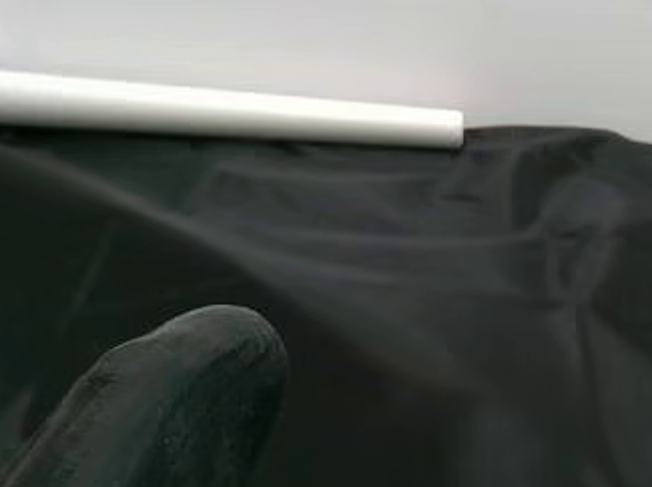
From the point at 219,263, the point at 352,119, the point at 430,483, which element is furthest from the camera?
the point at 352,119

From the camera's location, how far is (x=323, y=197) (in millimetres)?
445

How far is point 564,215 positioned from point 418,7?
7.53 inches

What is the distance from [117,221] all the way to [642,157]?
0.312 meters

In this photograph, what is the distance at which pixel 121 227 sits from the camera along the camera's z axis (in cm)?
38.3

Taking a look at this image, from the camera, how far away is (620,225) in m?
0.394

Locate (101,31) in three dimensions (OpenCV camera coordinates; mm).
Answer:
(-148, -142, 572)

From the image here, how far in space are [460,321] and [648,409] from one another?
79mm

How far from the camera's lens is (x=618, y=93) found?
1.703 feet

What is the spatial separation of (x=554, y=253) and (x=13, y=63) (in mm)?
412

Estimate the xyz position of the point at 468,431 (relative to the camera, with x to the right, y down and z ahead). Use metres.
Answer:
(0.044, 0.058, 0.248)

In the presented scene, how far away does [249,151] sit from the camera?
52.1cm

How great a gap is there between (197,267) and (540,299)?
0.139m

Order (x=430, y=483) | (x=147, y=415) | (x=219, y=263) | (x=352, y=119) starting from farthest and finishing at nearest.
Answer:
(x=352, y=119)
(x=219, y=263)
(x=430, y=483)
(x=147, y=415)

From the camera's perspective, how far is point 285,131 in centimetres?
52.6

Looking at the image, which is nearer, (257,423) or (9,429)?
(257,423)

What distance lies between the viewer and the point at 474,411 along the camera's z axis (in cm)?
25.6

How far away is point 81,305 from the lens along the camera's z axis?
0.315 meters

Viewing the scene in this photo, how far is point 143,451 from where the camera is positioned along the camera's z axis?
69 millimetres

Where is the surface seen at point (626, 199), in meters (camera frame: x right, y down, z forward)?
(0.164, -0.024, 0.427)

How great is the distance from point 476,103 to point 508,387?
0.313 meters

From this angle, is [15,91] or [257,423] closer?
[257,423]

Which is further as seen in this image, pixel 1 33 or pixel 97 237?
pixel 1 33
